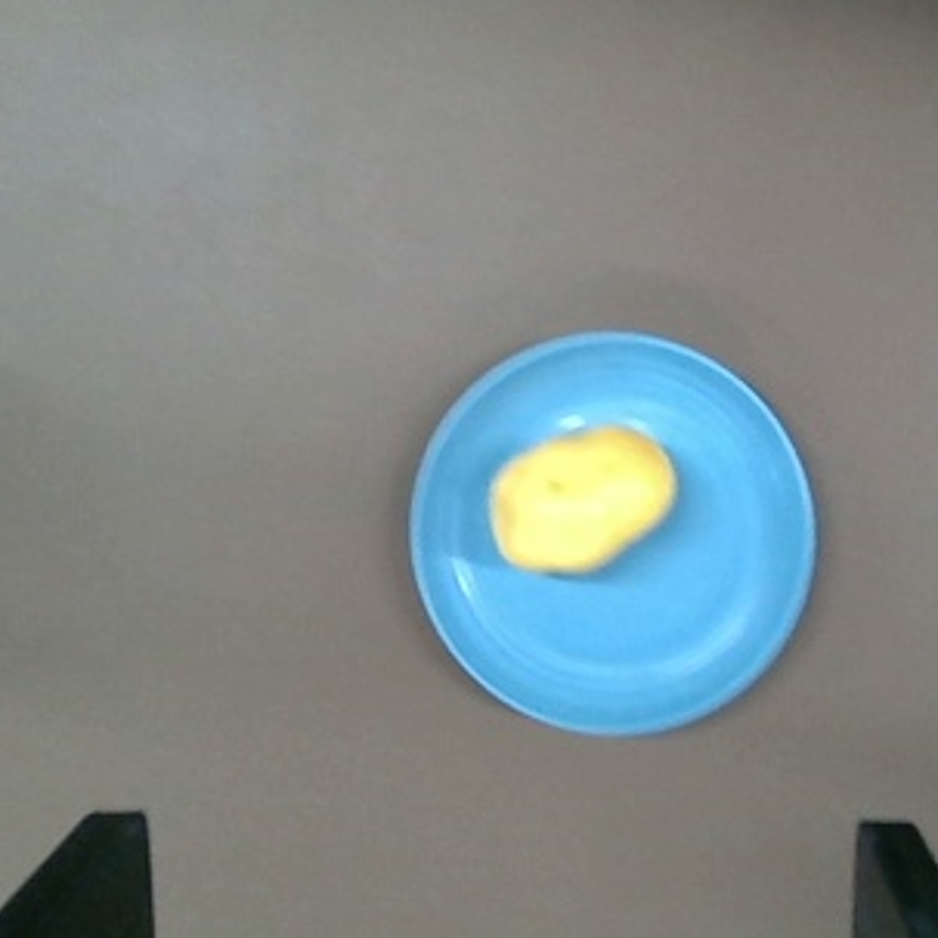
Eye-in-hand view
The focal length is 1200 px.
Check whether the width of the plate is under 100 millimeters. Return JSON.
=> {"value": false}
Planning a pinch grasp on the yellow potato: how wide is it? (in mm) Return JSON.
=> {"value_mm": 62}
Can you tell how far the yellow potato is from the camera? (in mm) Return JSON.
=> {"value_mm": 567}
